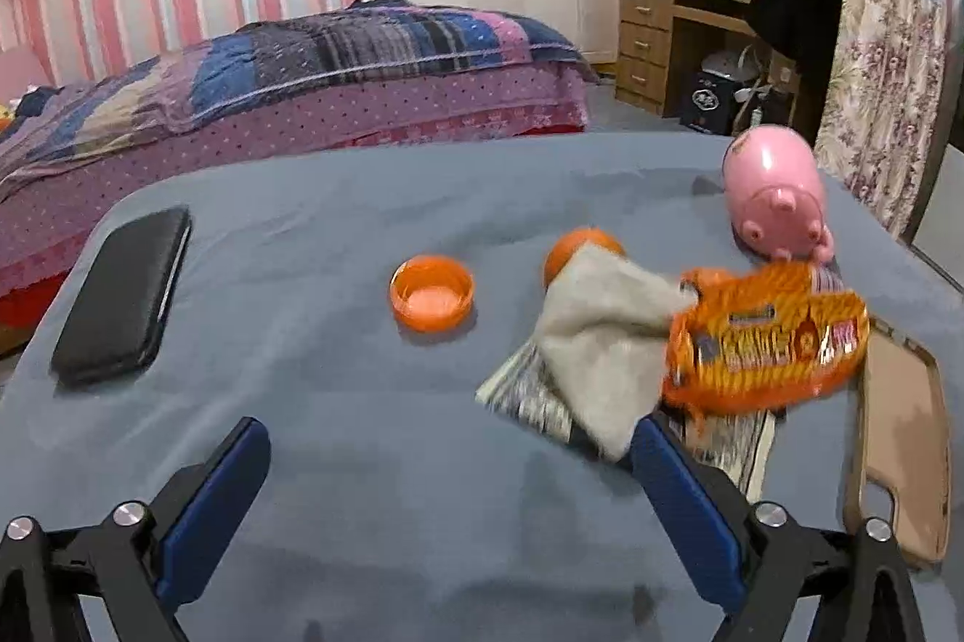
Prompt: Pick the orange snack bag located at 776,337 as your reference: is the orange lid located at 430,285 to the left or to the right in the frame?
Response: left

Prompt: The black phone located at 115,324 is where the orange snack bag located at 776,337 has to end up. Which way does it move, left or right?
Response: left

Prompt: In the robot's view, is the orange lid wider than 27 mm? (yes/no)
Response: yes

